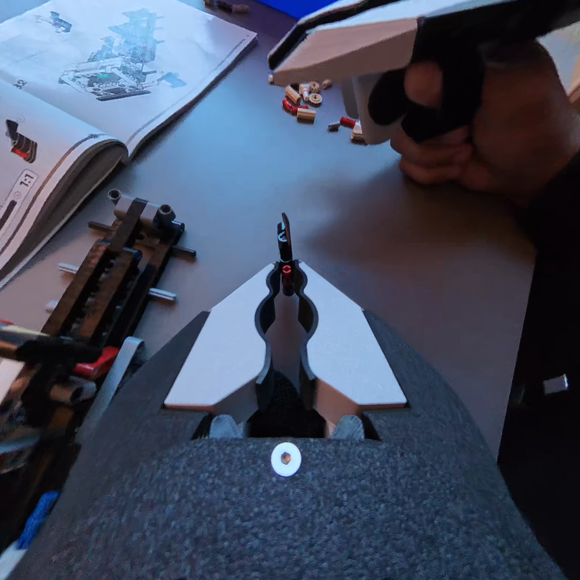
From the lens, point (320,167) is about 20.5 centimetres away.
The distance between the lens and point (151,271) is 15.1 centimetres.
The distance separating point (112,55) and point (267,183) is roughly 18.6 centimetres.
From the viewpoint of this photo, point (338,252) is 17.9 centimetres away.
From the viewpoint of this photo, point (267,183) is 19.2 centimetres away.
